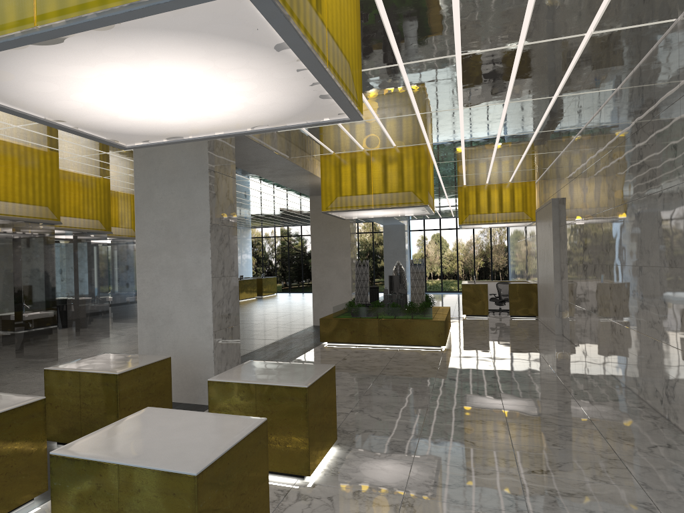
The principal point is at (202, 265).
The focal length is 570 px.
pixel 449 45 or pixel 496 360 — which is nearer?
pixel 449 45

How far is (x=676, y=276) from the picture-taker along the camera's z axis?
27.6ft

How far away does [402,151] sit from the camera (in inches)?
652

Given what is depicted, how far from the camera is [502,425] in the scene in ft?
29.1

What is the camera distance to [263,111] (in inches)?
229

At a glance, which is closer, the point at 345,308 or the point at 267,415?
the point at 267,415

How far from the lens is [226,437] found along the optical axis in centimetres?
473

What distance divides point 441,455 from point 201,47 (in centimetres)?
621

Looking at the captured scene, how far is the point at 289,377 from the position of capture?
284 inches

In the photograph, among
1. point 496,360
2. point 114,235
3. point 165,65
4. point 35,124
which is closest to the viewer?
point 165,65

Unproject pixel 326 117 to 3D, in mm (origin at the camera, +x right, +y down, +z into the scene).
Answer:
(1323, -1587, 6113)

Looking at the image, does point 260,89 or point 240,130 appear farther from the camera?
point 240,130

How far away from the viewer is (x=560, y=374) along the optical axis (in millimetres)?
12596

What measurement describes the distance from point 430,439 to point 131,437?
17.3ft

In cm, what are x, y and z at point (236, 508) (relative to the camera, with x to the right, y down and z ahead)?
(26, 196, 458)

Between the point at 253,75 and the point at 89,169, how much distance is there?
15030mm

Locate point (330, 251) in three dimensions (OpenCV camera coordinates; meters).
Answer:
(5.20, -0.56, 23.36)

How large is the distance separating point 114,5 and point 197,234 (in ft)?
23.8

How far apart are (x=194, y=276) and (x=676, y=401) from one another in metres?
7.78

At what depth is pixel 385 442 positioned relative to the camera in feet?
26.7

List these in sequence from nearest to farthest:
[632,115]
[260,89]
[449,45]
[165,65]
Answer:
[165,65], [260,89], [449,45], [632,115]

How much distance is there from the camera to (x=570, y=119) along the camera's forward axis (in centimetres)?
1370

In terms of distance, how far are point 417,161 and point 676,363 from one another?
9.11 meters
